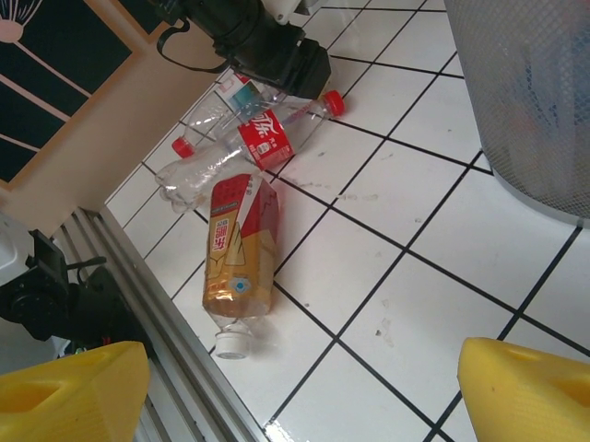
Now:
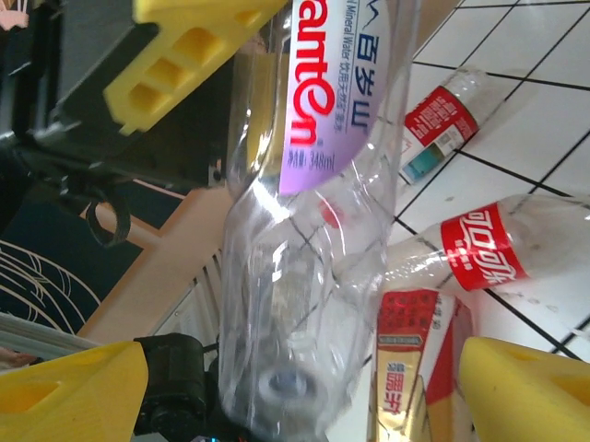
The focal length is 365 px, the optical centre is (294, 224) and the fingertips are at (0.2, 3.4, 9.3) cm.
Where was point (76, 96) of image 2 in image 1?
out of view
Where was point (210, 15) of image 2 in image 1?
out of view
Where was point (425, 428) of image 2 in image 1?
[240, 250]
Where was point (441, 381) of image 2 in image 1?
[251, 223]
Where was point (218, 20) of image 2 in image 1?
out of view
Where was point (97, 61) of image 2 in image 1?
out of view
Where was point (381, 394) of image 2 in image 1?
[212, 242]
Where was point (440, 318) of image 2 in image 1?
[251, 188]
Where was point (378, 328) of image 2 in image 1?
[211, 206]
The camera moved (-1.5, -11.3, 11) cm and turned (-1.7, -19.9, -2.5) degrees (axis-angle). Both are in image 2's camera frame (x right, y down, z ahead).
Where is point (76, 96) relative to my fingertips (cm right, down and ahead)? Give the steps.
Same point in image 1: out of view, so can't triangulate
Depth ≈ 9.5 cm
Right of the camera = (x − centre x) × depth / focal length = (76 − 294) × 9.5 / 365 = -5.7 cm
Down from the camera = (y − centre y) × depth / focal length = (96 − 224) × 9.5 / 365 = -3.3 cm
Offset = (right, down, depth) − fingertips = (-5.7, -3.3, 9.5) − (0.2, 3.4, 9.3) = (-5.9, -6.7, 0.2) cm
If I closed now, would that point be between the fingertips? no
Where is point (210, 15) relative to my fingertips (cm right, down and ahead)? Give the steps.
Same point in image 1: out of view, so can't triangulate
Depth ≈ 8.6 cm
Right of the camera = (x − centre x) × depth / focal length = (210 − 294) × 8.6 / 365 = -2.0 cm
Down from the camera = (y − centre y) × depth / focal length = (15 − 224) × 8.6 / 365 = -4.9 cm
Offset = (right, down, depth) − fingertips = (-2.0, -4.9, 8.6) − (0.2, 3.4, 9.3) = (-2.2, -8.3, -0.7) cm
If I closed now, would that point be between the fingertips? no
